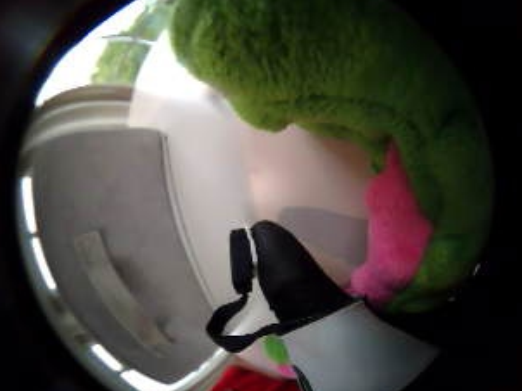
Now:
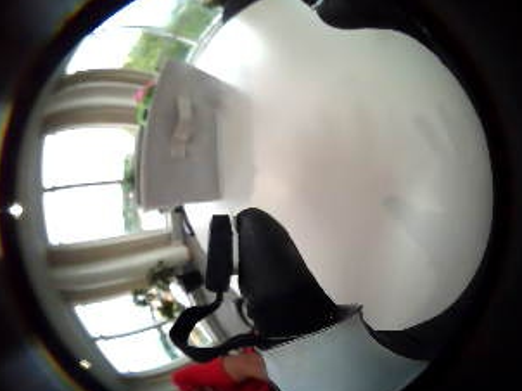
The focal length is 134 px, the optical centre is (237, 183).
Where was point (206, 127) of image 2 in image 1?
[192, 287]
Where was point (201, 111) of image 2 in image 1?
[172, 268]
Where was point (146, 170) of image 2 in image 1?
out of view
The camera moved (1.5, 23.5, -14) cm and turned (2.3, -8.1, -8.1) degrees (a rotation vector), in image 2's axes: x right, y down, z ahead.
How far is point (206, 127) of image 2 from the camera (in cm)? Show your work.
Same point in image 1: (192, 287)
Lens distortion: too large to triangulate
Estimated depth ≈ 26.6 cm
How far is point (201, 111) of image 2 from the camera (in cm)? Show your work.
Same point in image 1: (172, 268)
Lens distortion: too large to triangulate
Estimated depth ≈ 25.9 cm
